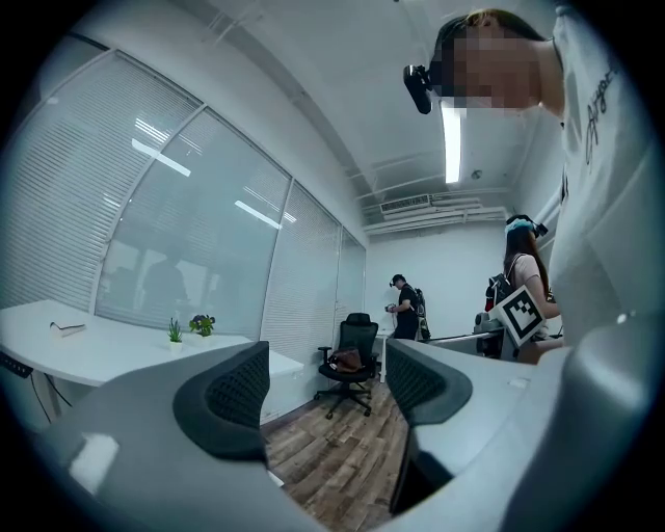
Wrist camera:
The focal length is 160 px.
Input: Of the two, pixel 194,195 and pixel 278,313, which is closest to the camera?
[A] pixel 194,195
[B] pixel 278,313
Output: [A]
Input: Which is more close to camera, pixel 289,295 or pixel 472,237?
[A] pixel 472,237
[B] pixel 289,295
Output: [B]
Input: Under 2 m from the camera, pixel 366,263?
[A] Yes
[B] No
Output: [B]
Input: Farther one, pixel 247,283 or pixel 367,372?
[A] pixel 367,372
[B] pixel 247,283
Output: [A]
